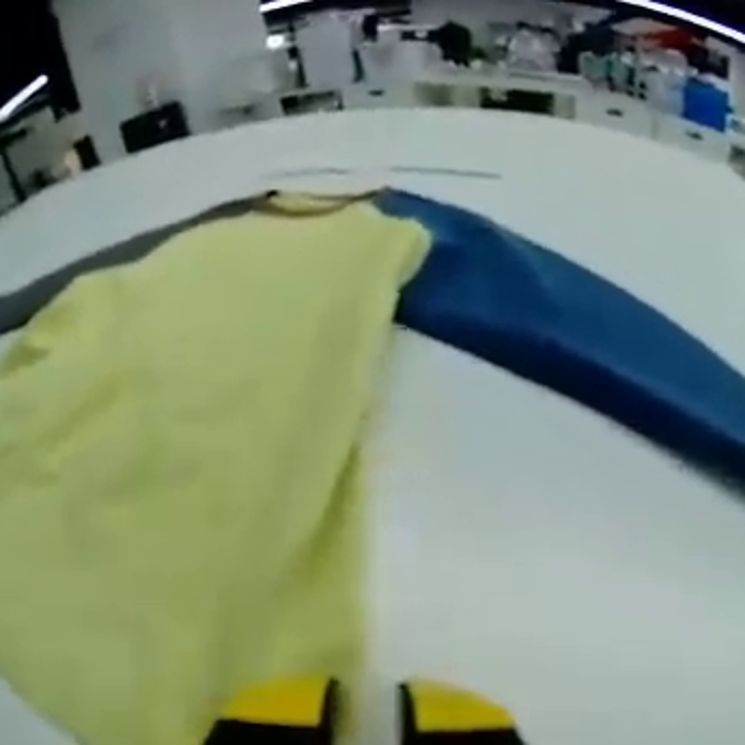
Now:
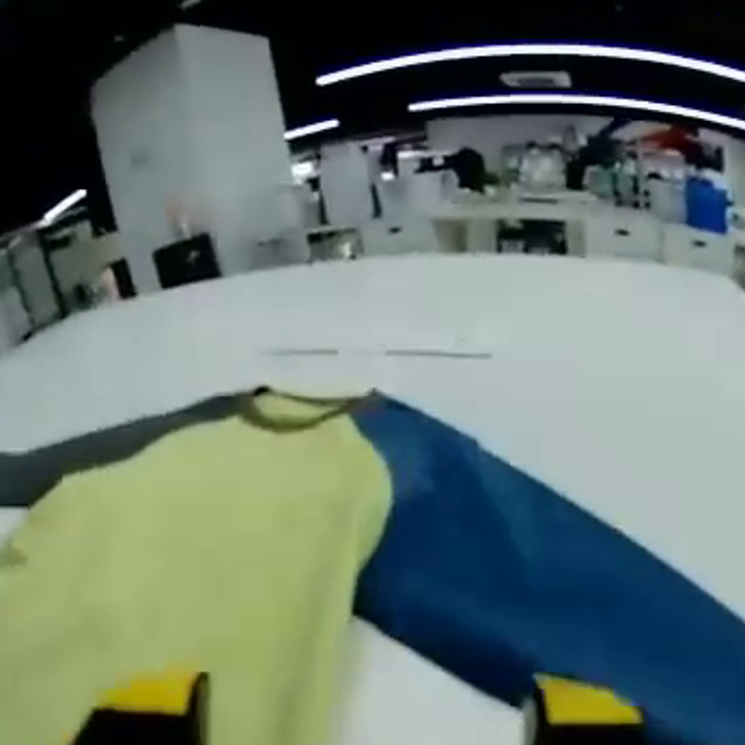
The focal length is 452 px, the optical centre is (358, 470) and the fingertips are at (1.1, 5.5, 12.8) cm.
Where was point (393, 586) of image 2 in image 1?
[434, 306]
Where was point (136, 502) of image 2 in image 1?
[157, 285]
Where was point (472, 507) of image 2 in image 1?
[500, 258]
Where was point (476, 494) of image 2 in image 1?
[503, 250]
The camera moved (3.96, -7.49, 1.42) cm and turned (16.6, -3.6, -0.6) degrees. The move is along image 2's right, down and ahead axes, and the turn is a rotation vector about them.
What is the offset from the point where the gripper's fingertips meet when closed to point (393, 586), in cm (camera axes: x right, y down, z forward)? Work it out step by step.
Same point in image 1: (434, 306)
Lens distortion: too large to triangulate
Estimated depth: about 21.7 cm
Right of the camera = (x - centre x) * depth / focal length = (393 - 358) * 21.7 / 452 = 1.7 cm
Down from the camera = (y - centre y) * depth / focal length = (586 - 470) * 21.7 / 452 = 5.6 cm
From the fingertips = (right, down, depth) - fingertips = (1.7, 5.6, 21.7) - (1.1, 5.5, 12.8) = (0.6, 0.1, 8.9) cm
Would the fingertips close on that exact spot? no
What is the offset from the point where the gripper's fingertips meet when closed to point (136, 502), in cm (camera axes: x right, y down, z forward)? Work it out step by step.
Same point in image 1: (157, 285)
Lens distortion: too large to triangulate
Estimated depth: about 31.5 cm
Right of the camera: about -16.9 cm
Down from the camera: about 2.5 cm
From the fingertips = (right, down, depth) - fingertips = (-16.9, 2.5, 31.5) - (1.1, 5.5, 12.8) = (-18.0, -3.0, 18.7) cm
Would the fingertips close on that exact spot? no
